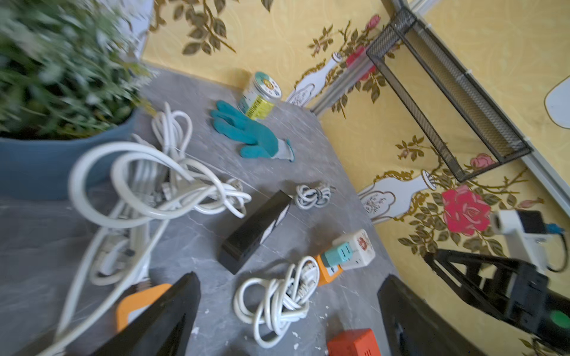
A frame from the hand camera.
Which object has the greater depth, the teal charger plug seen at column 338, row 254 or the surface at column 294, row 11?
surface at column 294, row 11
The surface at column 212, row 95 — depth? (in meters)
0.463
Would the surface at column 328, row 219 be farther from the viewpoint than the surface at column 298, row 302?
yes
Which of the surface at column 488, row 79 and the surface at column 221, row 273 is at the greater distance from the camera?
surface at column 488, row 79
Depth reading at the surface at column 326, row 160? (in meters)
0.666
